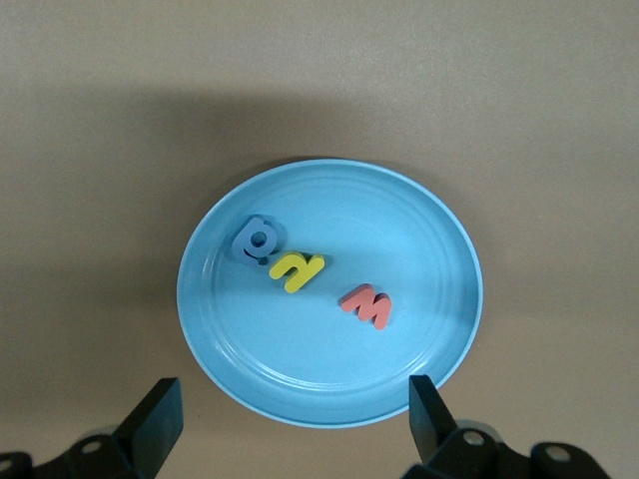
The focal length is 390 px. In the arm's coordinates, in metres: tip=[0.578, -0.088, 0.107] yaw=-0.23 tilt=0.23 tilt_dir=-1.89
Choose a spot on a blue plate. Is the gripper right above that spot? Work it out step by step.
Blue plate: pixel (296, 358)
Going straight down, the gripper lands at: (306, 281)
Gap right in the picture ≈ -0.009 m
Gap up in the picture ≈ -0.066 m
Picture right, in the arm's axes = (cos(yaw), sin(yaw)) = (cos(-0.23), sin(-0.23)) = (0.974, -0.228)
Picture up, in the arm's axes = (-sin(yaw), cos(yaw)) = (0.228, 0.974)
Move = gap right × picture right + gap up × picture up = -0.009 × (0.974, -0.228) + (-0.066) × (0.228, 0.974) = (-0.024, -0.062) m
Target = tip + move = (0.578, -0.088) + (-0.024, -0.062) = (0.554, -0.150) m
Length of the move = √((-0.024)² + (-0.062)²) = 0.066 m
Lined up (within 0.02 m)? 0.066 ≥ 0.02, so no
